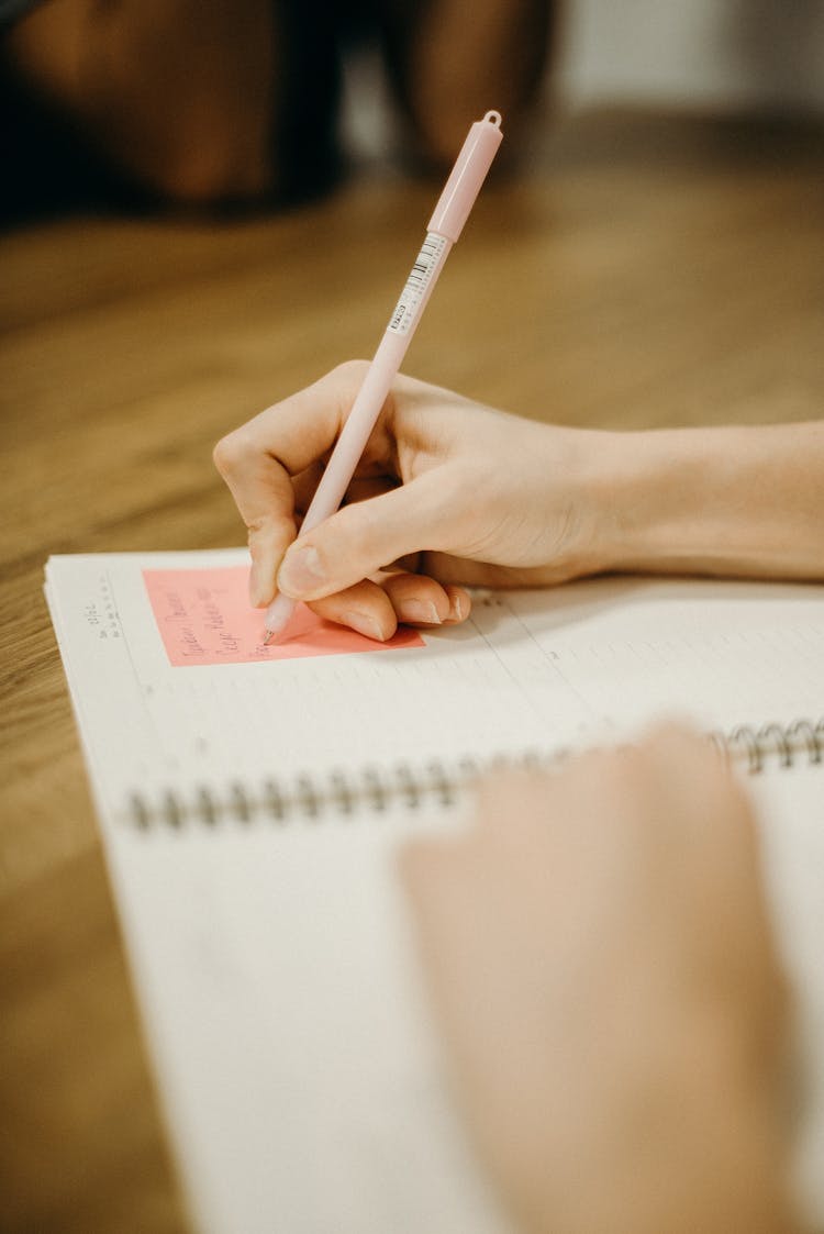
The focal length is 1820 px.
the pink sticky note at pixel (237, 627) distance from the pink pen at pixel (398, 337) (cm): 8.6
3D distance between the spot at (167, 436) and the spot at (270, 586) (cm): 16.7
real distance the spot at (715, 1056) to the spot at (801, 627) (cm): 18.6
